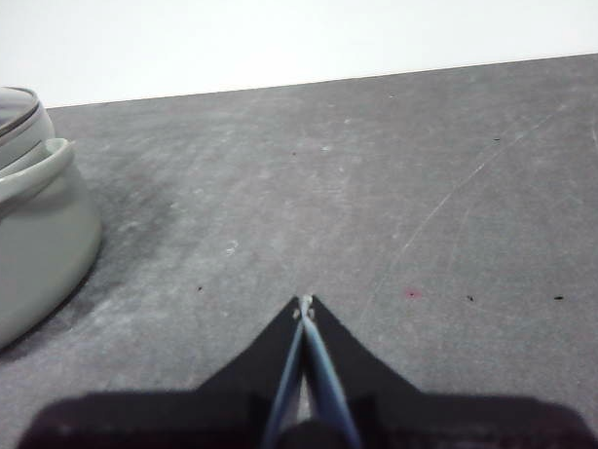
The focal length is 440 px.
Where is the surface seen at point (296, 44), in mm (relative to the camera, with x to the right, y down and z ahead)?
(-4, -300, 730)

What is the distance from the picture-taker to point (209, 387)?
81 millimetres

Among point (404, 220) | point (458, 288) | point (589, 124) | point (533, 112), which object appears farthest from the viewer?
point (533, 112)

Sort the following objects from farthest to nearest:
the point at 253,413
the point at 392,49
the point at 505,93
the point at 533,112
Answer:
the point at 392,49 > the point at 505,93 > the point at 533,112 > the point at 253,413

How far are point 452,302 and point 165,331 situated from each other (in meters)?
0.196

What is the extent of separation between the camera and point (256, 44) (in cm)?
74.2

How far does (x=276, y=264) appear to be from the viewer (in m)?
0.351

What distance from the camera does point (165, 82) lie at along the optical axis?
0.811 metres

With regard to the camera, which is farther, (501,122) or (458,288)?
(501,122)

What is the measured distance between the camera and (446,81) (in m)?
0.654

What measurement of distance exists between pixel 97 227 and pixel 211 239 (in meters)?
0.094

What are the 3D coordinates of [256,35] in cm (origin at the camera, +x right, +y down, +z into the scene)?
(-7.0, -31.5, 73.3)

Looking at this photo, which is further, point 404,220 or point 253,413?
point 404,220

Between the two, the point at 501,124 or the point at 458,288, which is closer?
the point at 458,288

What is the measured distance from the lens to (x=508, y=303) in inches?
10.98

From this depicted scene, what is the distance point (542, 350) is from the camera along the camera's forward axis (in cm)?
24.7

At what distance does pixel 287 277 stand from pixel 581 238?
217 millimetres

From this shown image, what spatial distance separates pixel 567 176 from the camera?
0.388 metres

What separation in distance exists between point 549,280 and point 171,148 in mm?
478

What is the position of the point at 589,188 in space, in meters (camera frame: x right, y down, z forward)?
(0.245, -0.030, 0.368)

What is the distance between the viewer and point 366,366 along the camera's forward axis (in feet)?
0.289

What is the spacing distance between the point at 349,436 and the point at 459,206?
331mm

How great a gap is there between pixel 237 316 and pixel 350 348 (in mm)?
223
